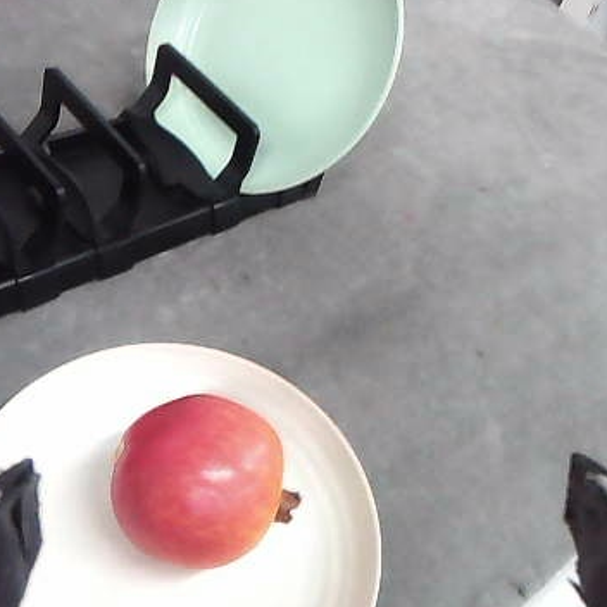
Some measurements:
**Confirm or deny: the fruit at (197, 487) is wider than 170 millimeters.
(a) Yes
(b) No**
(b)

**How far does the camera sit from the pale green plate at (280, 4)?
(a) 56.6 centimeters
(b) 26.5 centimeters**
(a)

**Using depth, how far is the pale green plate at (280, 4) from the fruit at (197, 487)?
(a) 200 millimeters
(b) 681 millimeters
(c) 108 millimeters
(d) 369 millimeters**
(d)

